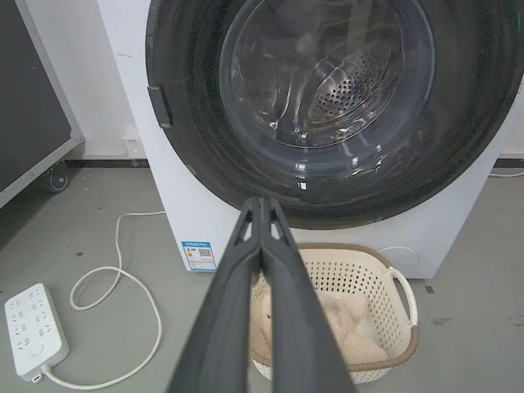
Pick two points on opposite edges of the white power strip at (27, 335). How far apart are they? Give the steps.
Physical size ≈ 11.2 cm
Edge pixels: (10, 342), (60, 325)
Size in the image = √((60 - 10)² + (342 - 325)²) = 53 px
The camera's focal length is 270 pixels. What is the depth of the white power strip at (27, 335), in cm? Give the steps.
Depth = focal length · physical size / size in the image = 270 · 11.2 / 53 = 57.1 cm
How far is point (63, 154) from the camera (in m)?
1.027
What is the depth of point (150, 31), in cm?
33.4
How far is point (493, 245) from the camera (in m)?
0.731
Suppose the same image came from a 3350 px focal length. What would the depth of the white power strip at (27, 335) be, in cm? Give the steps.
Depth = focal length · physical size / size in the image = 3350 · 11.2 / 53 = 707.9 cm
